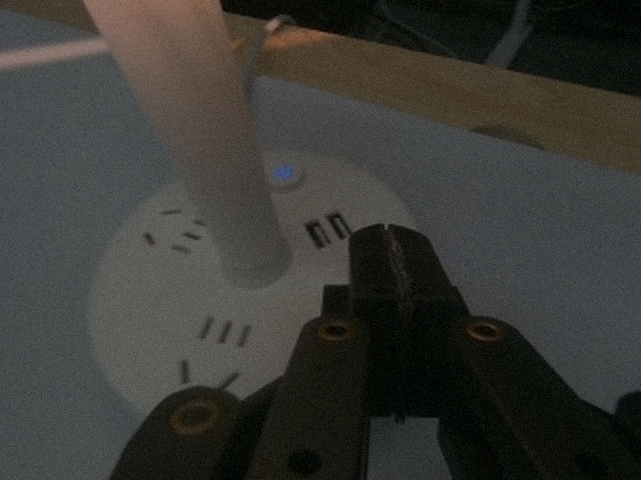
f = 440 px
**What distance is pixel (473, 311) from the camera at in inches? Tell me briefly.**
Somewhere near 6.4 in.

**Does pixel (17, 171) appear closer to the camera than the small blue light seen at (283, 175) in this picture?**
No

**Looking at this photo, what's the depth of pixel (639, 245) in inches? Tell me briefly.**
6.8 in from the camera.

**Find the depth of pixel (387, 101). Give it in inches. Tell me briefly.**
Roughly 11.2 in from the viewpoint.

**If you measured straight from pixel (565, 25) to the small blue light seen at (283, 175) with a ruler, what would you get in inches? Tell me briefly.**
I get 64.7 in.

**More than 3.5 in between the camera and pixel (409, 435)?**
Yes

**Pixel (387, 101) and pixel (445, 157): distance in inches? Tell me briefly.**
3.4 in

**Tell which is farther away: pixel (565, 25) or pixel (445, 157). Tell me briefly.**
Pixel (565, 25) lies farther out.

